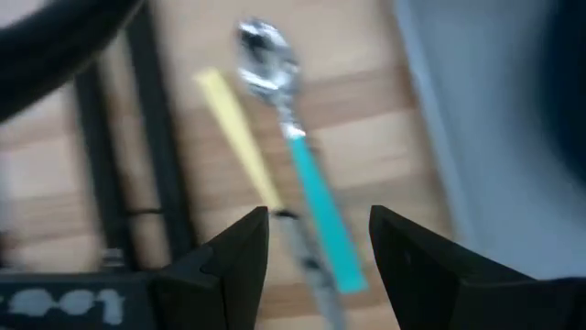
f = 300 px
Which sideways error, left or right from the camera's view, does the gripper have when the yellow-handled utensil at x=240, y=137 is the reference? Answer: Right
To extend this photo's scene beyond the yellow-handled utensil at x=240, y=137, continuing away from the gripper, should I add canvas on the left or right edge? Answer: Left
